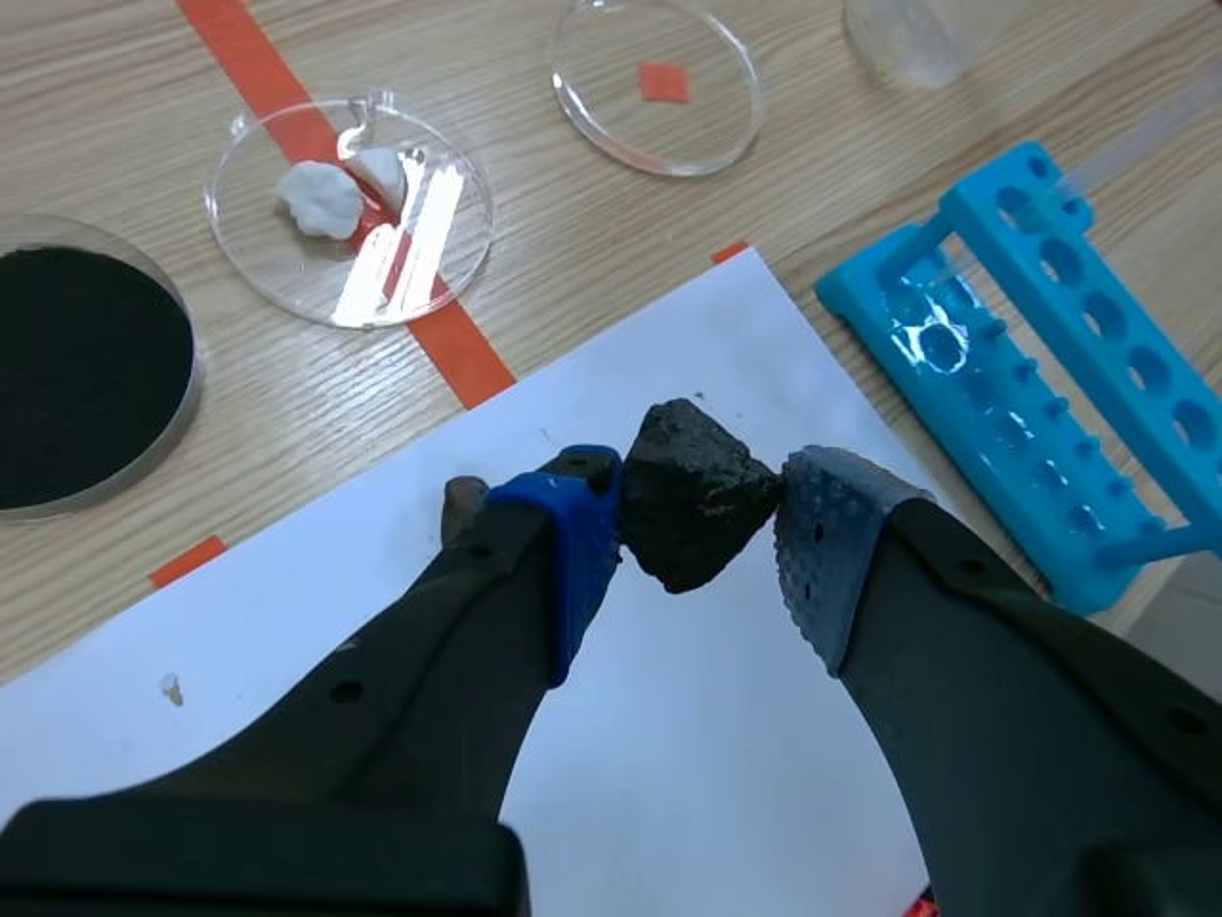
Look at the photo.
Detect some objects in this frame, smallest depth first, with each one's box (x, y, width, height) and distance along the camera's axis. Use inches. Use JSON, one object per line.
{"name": "petri dish with black powder", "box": [0, 216, 202, 306], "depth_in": 8.3}
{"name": "clear plastic tube", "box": [918, 57, 304, 231], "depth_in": 8.7}
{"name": "white paper sheet", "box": [0, 252, 934, 665], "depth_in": 9.1}
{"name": "white cotton ball", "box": [277, 160, 86, 81], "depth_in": 9.5}
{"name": "white cotton ball", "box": [346, 147, 61, 67], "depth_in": 9.9}
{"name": "clear petri dish", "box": [204, 90, 291, 239], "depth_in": 10.1}
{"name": "blue test tube rack", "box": [815, 141, 407, 474], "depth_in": 11.5}
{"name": "clear petri dish", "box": [552, 0, 212, 178], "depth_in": 12.3}

